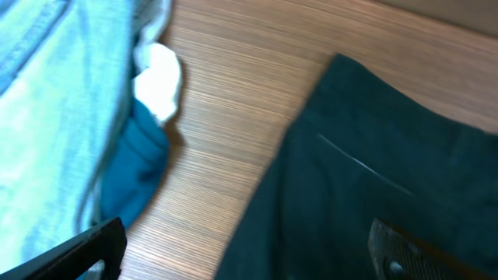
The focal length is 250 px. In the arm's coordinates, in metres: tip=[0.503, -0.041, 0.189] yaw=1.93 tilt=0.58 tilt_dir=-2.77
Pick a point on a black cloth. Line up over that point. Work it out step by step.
Black cloth: pixel (377, 159)
Where the gripper would land: (249, 190)
Offset right in the picture: about 0.147 m
Offset up in the picture: about 0.037 m
Picture right, in the arm's axes = (cos(yaw), sin(yaw)) = (cos(1.93), sin(1.93)) = (-0.352, 0.936)
Picture up, in the arm's axes = (-sin(yaw), cos(yaw)) = (-0.936, -0.352)
Move = offset right * picture right + offset up * picture up = 0.147 * (-0.352, 0.936) + 0.037 * (-0.936, -0.352) = (-0.086, 0.125) m
Goal = tip + move = (0.503, -0.041) + (-0.086, 0.125) = (0.417, 0.084) m
Length of the move = sqrt((-0.086)^2 + 0.125^2) = 0.152 m
Lined up already (within 0.02 m)? 0.152 >= 0.02, so no
